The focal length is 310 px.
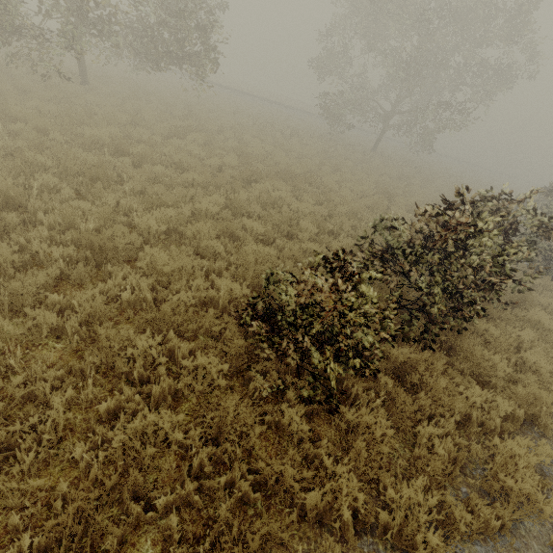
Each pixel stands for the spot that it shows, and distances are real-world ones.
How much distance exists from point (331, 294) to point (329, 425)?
204cm

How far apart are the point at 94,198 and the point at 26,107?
6266mm

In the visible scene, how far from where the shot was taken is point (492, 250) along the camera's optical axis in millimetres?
5024

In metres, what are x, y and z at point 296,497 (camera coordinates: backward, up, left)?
(-3.29, -2.41, -0.22)

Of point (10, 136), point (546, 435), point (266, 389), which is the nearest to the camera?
point (266, 389)

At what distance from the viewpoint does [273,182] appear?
37.3ft

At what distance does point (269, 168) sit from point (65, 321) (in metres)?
11.3

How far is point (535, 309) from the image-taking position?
28.8 feet

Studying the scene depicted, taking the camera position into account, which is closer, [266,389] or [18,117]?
[266,389]

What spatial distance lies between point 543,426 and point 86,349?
24.7 feet

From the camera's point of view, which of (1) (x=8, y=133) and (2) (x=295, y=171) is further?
(2) (x=295, y=171)

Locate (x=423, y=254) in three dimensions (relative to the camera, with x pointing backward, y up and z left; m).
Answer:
(-5.87, 0.41, -2.82)

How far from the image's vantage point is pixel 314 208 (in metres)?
10.4

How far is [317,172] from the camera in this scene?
51.0 feet

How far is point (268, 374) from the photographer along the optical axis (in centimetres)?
438

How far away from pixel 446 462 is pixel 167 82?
1208 inches

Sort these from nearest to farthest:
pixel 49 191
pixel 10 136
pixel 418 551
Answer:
pixel 418 551, pixel 49 191, pixel 10 136

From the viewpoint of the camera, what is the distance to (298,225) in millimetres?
8988

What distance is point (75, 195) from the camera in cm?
768

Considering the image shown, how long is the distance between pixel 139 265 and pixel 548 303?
41.9 feet

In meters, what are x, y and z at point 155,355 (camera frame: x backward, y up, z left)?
(-4.01, -1.04, 1.57)

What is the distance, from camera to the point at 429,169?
28.5 meters

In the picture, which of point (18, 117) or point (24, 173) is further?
point (18, 117)
